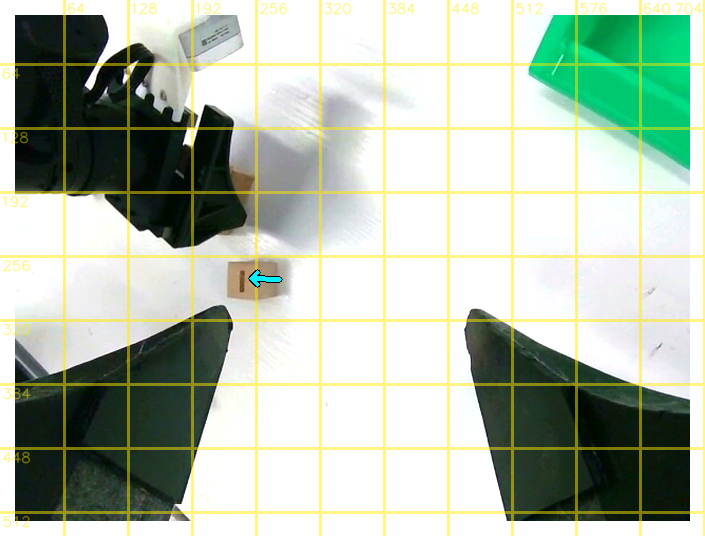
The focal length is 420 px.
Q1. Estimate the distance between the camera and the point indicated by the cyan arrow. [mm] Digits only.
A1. 338

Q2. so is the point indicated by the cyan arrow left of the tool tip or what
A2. Yes

